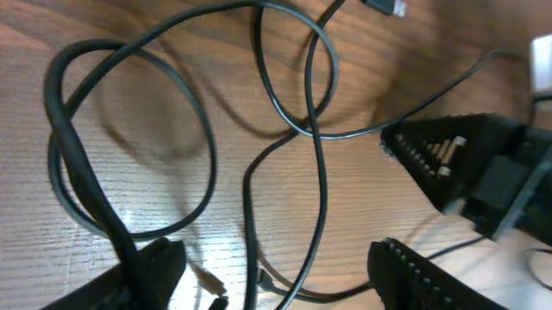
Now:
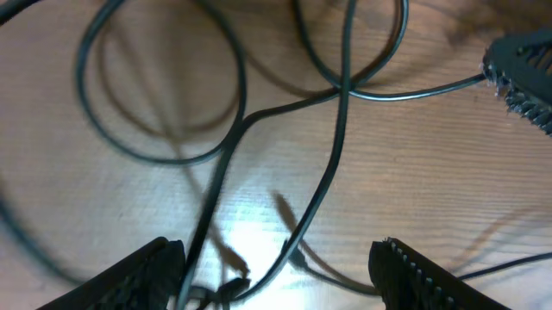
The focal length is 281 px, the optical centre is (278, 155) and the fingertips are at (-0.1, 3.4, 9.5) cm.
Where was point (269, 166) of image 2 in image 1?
[236, 200]
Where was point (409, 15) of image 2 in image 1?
[340, 72]
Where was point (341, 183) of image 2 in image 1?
[297, 209]
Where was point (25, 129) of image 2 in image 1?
out of view
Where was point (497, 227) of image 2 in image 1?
[416, 231]
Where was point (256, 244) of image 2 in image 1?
[228, 270]
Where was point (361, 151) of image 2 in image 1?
[313, 181]
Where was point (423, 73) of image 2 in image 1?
[356, 116]
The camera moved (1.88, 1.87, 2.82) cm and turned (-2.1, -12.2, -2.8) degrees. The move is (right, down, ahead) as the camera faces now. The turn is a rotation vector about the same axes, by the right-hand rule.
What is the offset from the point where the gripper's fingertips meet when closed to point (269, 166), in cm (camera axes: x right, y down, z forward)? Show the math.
Same point in image 1: (236, 200)
Lens distortion: small
Corrected for the turn = (236, 200) rotated by (2.1, 12.2, 2.8) degrees = (294, 188)
Shift in x = 294 - 269 = 25 px
Pixels from centre = 294 - 278 = 16 px
Depth = (focal length × move right - pixels from centre × move ahead) / shift = (281 × 1.88 - 16 × 2.82) / 25 = (528.28 - 45.12) / 25 = 483.16 / 25 = 19.3 cm
Right of the camera = (x - centre x) × depth / focal length = (269 - 278) × 19.3 / 281 = -0.6 cm
Down from the camera = (y - centre y) × depth / focal length = (166 - 155) × 19.3 / 281 = 0.8 cm
From the fingertips = (right, down, depth) - fingertips = (-0.6, 0.8, 19.3) - (-0.1, 3.4, 9.5) = (-0.5, -2.6, 9.8) cm
Between the fingers? no
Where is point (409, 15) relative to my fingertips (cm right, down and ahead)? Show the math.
Same point in image 1: (340, 72)
Lens distortion: small
Corrected for the turn = (340, 72) rotated by (2.1, 12.2, 2.8) degrees = (413, 59)
Shift in y = 59 - 15 = 44 px
Pixels from centre = 59 - 155 = -96 px
Depth = (focal length × move down - pixels from centre × move ahead) / shift = (281 × 1.87 - (-96) × 2.82) / 44 = (525.47 - (-270.72)) / 44 = 796.19 / 44 = 18.1 cm
Right of the camera ≈ 8.5 cm
Down from the camera ≈ -9.2 cm
From the fingertips = (right, down, depth) - fingertips = (8.5, -9.2, 18.1) - (-0.1, 3.4, 9.5) = (8.6, -12.6, 8.6) cm
Between the fingers? no
